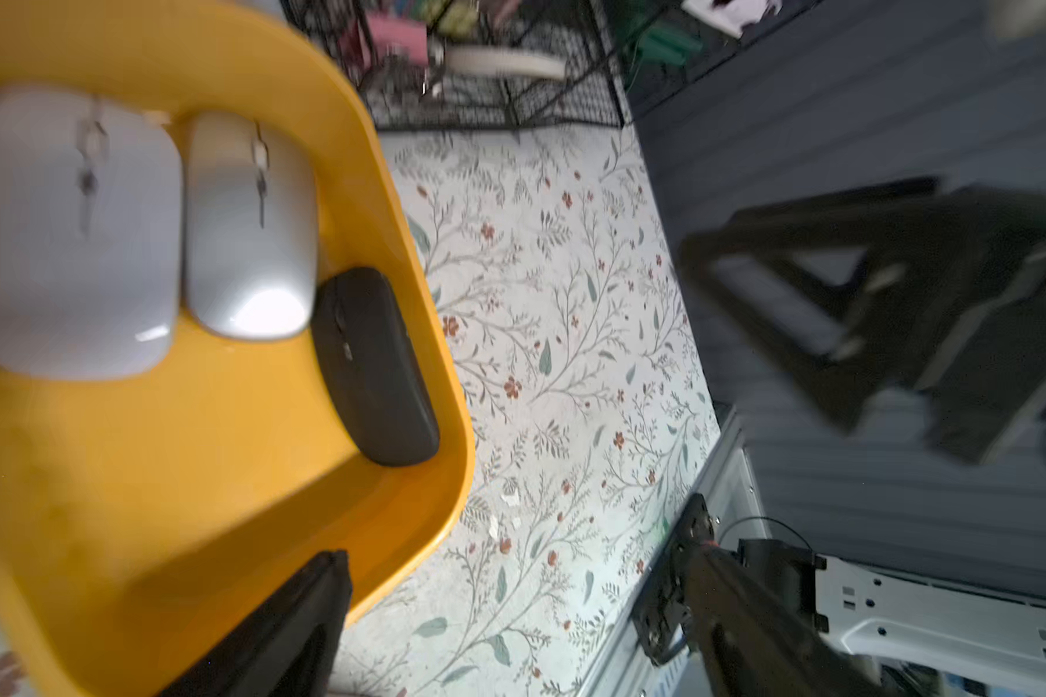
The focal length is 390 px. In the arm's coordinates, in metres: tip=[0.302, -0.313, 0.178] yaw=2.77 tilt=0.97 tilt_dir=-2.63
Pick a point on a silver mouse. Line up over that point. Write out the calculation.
Silver mouse: pixel (248, 170)
Going straight down, the gripper lands at: (311, 503)
Gap right in the image ~ -0.051 m
Gap up in the image ~ 0.150 m
Image right, in the arm's axes = (cos(yaw), sin(yaw)) = (cos(2.77), sin(2.77)) = (-0.932, 0.363)
Image up, in the arm's axes = (-sin(yaw), cos(yaw)) = (-0.363, -0.932)
Move = gap right * image right + gap up * image up = -0.051 * (-0.932, 0.363) + 0.150 * (-0.363, -0.932) = (-0.007, -0.158) m
Goal = tip + move = (0.302, -0.313) + (-0.007, -0.158) = (0.295, -0.471) m
Distance to move = sqrt((-0.007)**2 + (-0.158)**2) = 0.158 m
Lined up already (within 0.02 m)? 0.158 >= 0.02, so no
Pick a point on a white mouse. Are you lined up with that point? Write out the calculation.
White mouse: pixel (74, 192)
Going straight down, the gripper lands at: (311, 503)
Gap right in the image ~ -0.103 m
Gap up in the image ~ 0.115 m
Image right, in the arm's axes = (cos(yaw), sin(yaw)) = (cos(2.77), sin(2.77)) = (-0.932, 0.363)
Image up, in the arm's axes = (-sin(yaw), cos(yaw)) = (-0.363, -0.932)
Move = gap right * image right + gap up * image up = -0.103 * (-0.932, 0.363) + 0.115 * (-0.363, -0.932) = (0.054, -0.145) m
Goal = tip + move = (0.302, -0.313) + (0.054, -0.145) = (0.356, -0.458) m
Distance to move = sqrt(0.054**2 + (-0.145)**2) = 0.155 m
Lined up (within 0.02 m)? 0.155 >= 0.02, so no
